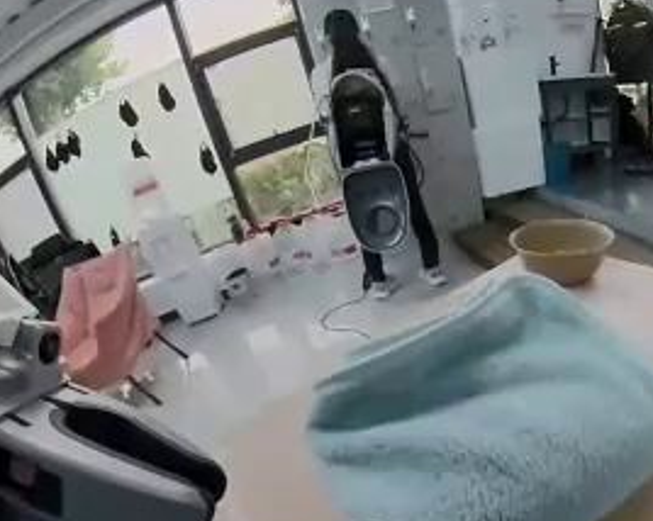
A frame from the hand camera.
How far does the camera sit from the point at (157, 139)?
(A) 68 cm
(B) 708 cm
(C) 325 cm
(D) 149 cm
C
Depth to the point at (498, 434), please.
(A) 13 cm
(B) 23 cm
A
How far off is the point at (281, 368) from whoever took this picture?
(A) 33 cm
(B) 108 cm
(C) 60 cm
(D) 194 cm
D
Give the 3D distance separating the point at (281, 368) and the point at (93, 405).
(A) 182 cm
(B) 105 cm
A
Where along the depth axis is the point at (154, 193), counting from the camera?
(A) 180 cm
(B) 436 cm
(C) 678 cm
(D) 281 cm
D
